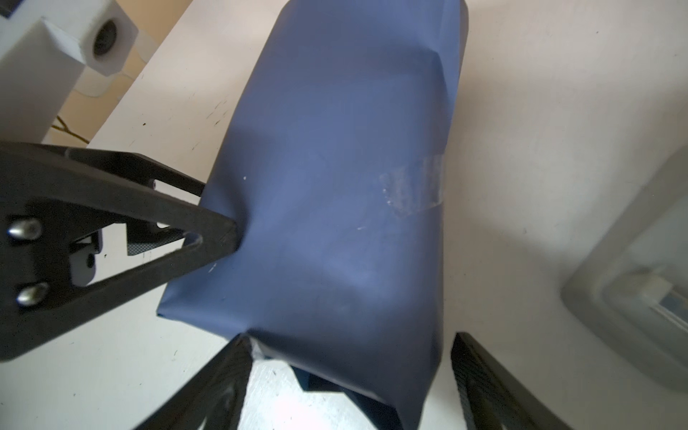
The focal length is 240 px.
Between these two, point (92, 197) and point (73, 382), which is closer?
point (92, 197)

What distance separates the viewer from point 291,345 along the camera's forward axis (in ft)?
0.301

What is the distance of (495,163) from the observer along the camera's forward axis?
16.2 centimetres

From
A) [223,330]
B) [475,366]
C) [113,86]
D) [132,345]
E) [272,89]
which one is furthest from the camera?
[113,86]

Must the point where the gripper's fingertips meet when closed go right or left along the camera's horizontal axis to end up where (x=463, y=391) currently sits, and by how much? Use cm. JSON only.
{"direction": "right", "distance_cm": 4.3}

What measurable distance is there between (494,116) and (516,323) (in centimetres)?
12.9

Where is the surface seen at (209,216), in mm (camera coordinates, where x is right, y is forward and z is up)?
(-64, 107, -3)

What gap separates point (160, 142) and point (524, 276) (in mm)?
442

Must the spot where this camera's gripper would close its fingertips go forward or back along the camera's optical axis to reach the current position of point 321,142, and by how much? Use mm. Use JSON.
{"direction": "forward", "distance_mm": 23}

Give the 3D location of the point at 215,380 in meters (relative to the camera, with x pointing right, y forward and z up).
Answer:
(-0.038, 0.067, -0.045)

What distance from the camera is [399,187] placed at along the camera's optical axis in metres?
0.100

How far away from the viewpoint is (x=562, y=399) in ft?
0.373

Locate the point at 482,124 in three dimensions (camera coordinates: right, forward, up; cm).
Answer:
(9.5, 17.5, 5.7)

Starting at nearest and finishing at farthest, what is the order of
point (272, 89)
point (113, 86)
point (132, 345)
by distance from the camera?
1. point (272, 89)
2. point (132, 345)
3. point (113, 86)

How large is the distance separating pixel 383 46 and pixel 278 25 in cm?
8.3

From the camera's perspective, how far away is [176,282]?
12.2 cm

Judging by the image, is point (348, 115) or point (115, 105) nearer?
point (348, 115)

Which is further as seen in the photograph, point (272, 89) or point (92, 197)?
point (272, 89)

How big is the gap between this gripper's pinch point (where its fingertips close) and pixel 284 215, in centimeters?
6.0

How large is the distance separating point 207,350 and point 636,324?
257 millimetres

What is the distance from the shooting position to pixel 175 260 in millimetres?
104

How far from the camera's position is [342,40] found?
0.136 meters

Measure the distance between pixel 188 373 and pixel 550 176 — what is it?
295 mm

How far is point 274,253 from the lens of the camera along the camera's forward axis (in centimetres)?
10.8

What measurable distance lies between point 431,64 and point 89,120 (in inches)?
26.79

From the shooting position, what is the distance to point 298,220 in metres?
0.110

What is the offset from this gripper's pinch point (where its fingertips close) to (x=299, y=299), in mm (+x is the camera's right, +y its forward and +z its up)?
(-21, 3, 16)
